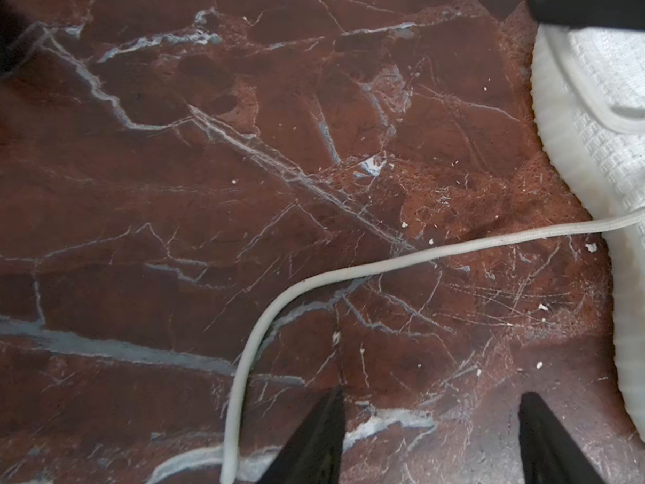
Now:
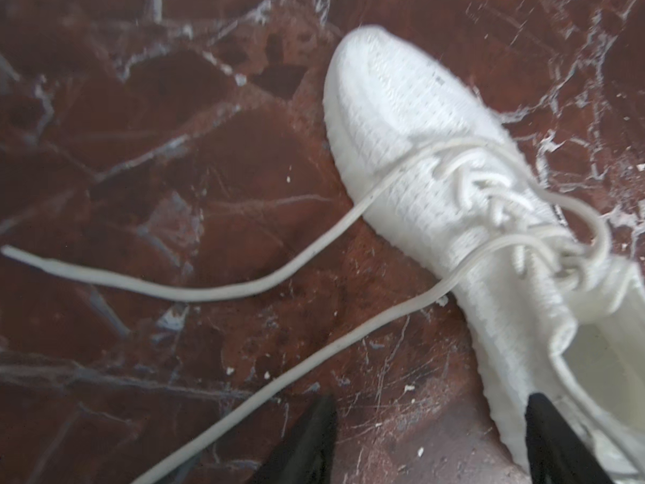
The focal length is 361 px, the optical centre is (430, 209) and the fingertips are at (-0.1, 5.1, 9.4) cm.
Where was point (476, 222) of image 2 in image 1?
out of view
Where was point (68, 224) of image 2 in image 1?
[316, 61]
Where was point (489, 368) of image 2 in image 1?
[638, 315]
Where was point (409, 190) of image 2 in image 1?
[610, 127]
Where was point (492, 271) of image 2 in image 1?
out of view
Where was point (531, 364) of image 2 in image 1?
out of view
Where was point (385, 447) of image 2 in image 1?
[510, 345]
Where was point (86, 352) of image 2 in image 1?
[308, 164]
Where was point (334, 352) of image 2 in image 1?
[492, 244]
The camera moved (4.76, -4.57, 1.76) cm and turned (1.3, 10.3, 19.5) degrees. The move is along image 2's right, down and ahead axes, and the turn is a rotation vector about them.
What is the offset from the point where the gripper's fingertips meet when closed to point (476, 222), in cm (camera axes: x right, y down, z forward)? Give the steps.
In image 1: out of view, so can't triangulate
Depth by eye ≈ 15.8 cm
Right of the camera = (x - centre x) × depth / focal length = (476 - 430) × 15.8 / 361 = 2.0 cm
Down from the camera = (y - centre y) × depth / focal length = (222 - 209) × 15.8 / 361 = 0.6 cm
From the fingertips = (right, down, depth) - fingertips = (2.0, 0.6, 15.8) - (-0.1, 5.1, 9.4) = (2.1, -4.5, 6.4) cm
If I closed now, would that point be between the fingertips? no
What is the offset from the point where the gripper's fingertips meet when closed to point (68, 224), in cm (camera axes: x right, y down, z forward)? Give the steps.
In image 1: (316, 61)
Lens distortion: small
Without the rotation = (316, 61) rotated by (-1.3, -10.3, -19.5) degrees = (195, 119)
Shift in x = 195 - 68 = 127 px
Pixels from centre = 195 - 430 = -235 px
Depth = (focal length × move right - pixels from centre × move ahead) / shift = (361 × 4.76 - (-235) × 1.76) / 127 = (1718.36 - (-413.6)) / 127 = 2131.96 / 127 = 16.8 cm
Right of the camera = (x - centre x) × depth / focal length = (68 - 430) × 16.8 / 361 = -16.8 cm
Down from the camera = (y - centre y) × depth / focal length = (224 - 209) × 16.8 / 361 = 0.7 cm
From the fingertips = (right, down, depth) - fingertips = (-16.8, 0.7, 16.8) - (-0.1, 5.1, 9.4) = (-16.7, -4.4, 7.4) cm
If I closed now, would that point be between the fingertips? no
